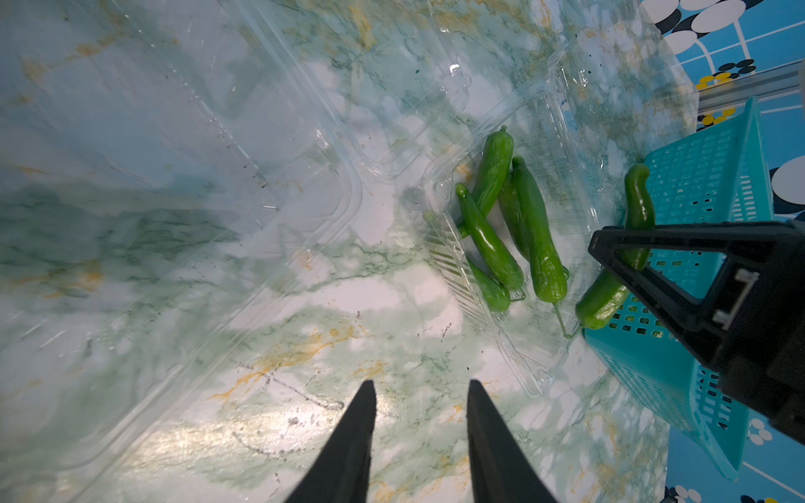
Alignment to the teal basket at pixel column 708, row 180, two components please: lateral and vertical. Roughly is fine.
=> 0.31 m to the right; 0.00 m up.
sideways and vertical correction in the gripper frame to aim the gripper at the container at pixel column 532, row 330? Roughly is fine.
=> 0.12 m to the right; 0.11 m down.
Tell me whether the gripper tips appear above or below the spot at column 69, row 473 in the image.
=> Above.
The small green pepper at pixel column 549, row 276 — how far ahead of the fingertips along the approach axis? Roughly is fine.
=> 0.11 m.
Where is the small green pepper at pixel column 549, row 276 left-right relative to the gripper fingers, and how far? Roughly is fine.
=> 0.10 m to the right.
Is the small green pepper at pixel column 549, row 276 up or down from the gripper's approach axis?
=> Down.
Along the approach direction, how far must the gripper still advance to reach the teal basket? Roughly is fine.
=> 0.23 m.
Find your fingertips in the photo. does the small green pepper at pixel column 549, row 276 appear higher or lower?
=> Higher.
